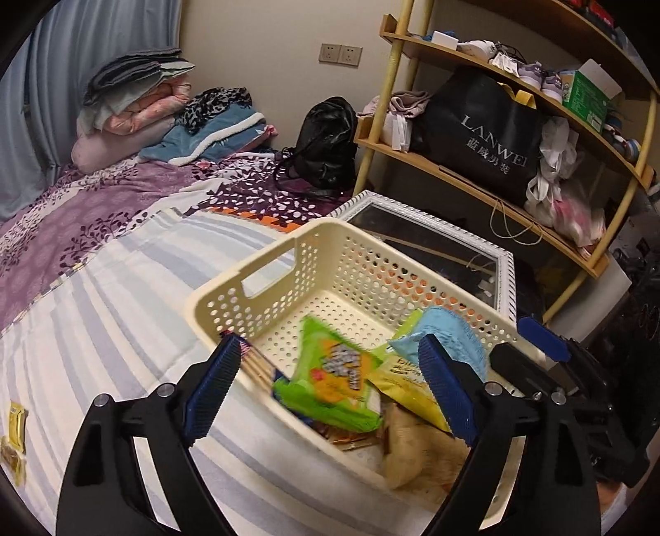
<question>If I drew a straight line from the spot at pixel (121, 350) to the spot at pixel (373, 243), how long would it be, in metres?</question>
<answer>0.325 metres</answer>
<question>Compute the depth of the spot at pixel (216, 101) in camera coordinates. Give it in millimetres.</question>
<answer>864 millimetres</answer>
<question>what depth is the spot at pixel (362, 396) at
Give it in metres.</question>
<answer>0.145 metres</answer>
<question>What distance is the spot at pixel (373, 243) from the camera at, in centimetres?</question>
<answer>26.1 centimetres</answer>
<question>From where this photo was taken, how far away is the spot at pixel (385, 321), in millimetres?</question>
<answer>299 millimetres</answer>
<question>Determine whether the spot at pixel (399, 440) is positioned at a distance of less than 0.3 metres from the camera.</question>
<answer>yep</answer>
